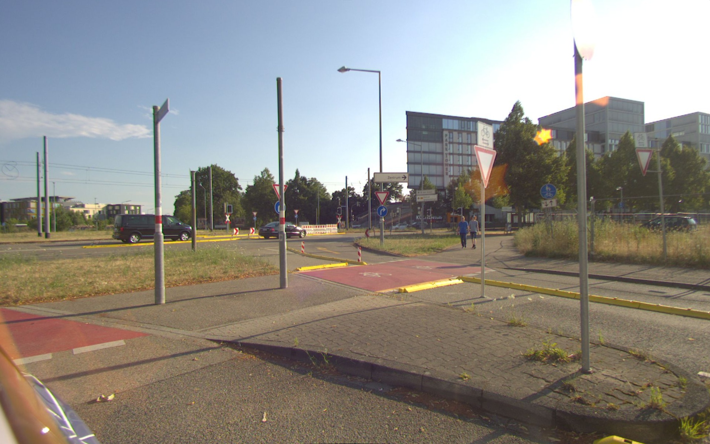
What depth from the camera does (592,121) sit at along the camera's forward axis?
121 inches

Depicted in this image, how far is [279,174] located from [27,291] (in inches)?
224

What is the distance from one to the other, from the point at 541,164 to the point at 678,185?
34.4 m

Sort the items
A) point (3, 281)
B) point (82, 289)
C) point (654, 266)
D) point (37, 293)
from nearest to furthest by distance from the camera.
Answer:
point (37, 293), point (82, 289), point (3, 281), point (654, 266)

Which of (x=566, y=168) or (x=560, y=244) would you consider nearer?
(x=560, y=244)

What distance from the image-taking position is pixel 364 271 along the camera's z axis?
10.8 m

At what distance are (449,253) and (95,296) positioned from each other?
13.9m

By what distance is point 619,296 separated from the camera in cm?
634

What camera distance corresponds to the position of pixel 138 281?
8.84 metres

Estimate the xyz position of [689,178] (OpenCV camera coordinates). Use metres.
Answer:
(48.29, -5.86, 52.33)

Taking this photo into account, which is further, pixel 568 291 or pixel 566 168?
pixel 566 168

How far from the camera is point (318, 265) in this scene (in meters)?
12.6

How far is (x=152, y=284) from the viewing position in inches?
338

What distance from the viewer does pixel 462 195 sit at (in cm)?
6810

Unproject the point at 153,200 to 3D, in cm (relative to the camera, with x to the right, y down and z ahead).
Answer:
(-364, -36, 685)

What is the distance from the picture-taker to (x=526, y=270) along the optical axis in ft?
36.0

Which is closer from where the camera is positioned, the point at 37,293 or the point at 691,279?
the point at 37,293

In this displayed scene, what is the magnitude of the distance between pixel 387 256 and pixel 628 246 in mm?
8808

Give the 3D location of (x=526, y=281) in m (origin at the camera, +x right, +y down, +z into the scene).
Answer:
(4.26, 1.40, 8.86)

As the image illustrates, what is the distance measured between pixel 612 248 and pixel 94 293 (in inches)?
582

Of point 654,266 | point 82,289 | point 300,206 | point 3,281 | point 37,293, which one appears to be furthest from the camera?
point 300,206

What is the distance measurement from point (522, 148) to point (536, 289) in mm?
36393

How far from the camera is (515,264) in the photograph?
12084 millimetres
